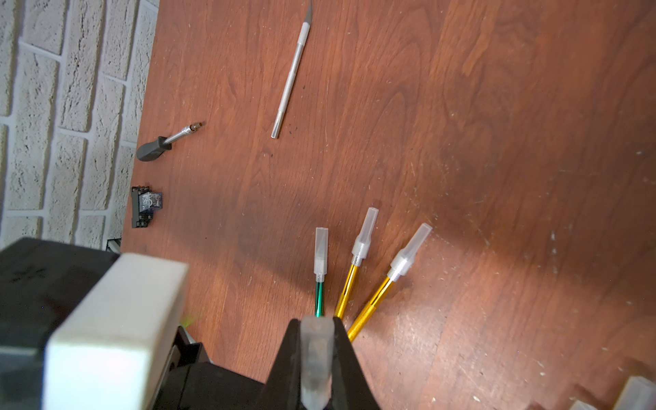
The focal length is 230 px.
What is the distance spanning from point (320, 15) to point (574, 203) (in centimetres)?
25.3

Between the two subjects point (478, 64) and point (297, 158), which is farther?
point (297, 158)

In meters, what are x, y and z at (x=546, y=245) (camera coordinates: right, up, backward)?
(0.140, -0.025, -0.140)

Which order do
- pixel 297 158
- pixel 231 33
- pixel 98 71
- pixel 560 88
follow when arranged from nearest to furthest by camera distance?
pixel 560 88
pixel 297 158
pixel 231 33
pixel 98 71

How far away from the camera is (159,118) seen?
0.41m

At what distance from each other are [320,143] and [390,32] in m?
0.10

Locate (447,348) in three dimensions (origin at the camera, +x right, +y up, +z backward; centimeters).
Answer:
(9.3, -9.8, -16.4)

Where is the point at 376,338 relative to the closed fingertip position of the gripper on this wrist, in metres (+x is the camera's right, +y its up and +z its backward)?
(0.049, -0.055, -0.095)

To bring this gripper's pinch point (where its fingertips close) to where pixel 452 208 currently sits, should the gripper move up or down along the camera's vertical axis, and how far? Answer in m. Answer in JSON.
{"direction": "up", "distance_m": 0.046}

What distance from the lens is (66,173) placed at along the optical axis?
0.44 meters

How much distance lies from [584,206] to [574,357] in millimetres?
81

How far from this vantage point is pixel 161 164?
40.3 centimetres

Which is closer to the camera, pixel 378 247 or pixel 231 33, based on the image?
pixel 378 247

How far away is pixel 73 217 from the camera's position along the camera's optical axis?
1.519 ft

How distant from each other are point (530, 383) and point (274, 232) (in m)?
0.22

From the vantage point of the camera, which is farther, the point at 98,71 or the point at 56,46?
the point at 98,71

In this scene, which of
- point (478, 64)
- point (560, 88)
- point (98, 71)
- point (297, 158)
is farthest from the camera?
point (98, 71)

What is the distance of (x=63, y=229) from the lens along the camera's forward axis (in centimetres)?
45.6

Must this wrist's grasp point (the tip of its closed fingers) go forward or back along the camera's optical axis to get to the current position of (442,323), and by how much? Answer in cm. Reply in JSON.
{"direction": "forward", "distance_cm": 7.1}

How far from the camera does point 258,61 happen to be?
0.929 feet

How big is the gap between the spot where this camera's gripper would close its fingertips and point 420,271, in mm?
112

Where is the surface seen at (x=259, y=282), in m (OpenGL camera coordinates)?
(-0.066, -0.086, -0.263)

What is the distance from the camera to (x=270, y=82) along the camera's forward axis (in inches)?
10.64

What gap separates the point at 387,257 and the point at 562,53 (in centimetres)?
16.4

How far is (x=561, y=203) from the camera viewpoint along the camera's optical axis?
0.449 ft

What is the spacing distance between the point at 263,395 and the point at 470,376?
164 mm

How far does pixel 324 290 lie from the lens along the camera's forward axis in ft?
0.71
